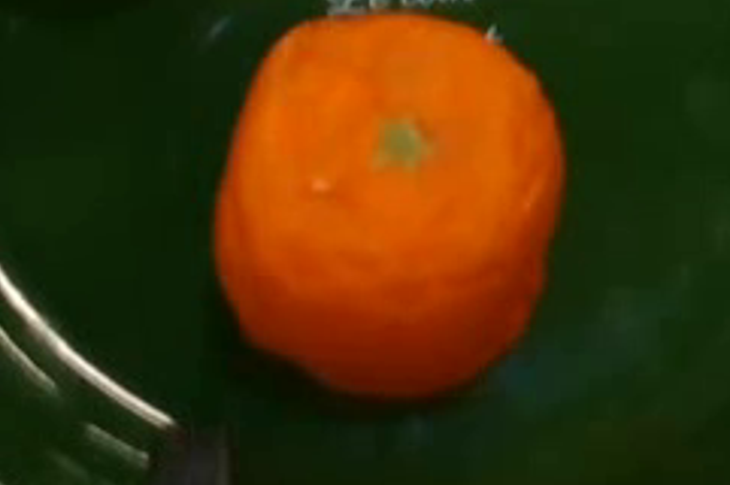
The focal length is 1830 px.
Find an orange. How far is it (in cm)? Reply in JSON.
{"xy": [392, 186], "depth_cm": 29.2}
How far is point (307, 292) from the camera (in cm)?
29.5
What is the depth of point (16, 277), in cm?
34.0
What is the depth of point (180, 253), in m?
0.340
